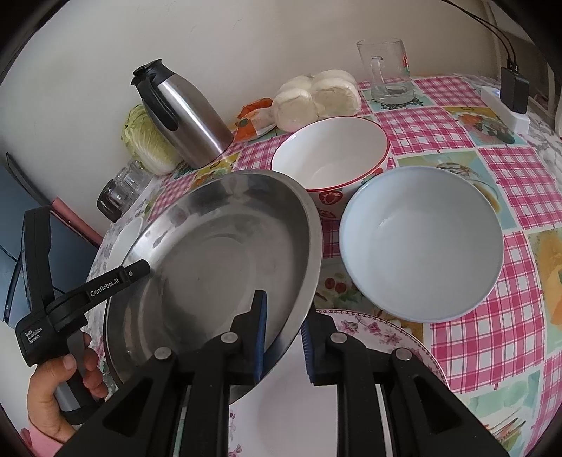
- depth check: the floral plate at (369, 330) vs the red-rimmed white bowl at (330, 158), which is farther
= red-rimmed white bowl
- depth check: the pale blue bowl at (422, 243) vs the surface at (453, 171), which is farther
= surface at (453, 171)
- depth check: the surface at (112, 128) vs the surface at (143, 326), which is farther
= surface at (112, 128)
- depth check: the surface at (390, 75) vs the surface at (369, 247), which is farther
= surface at (390, 75)
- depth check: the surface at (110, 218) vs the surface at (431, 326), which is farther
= surface at (110, 218)
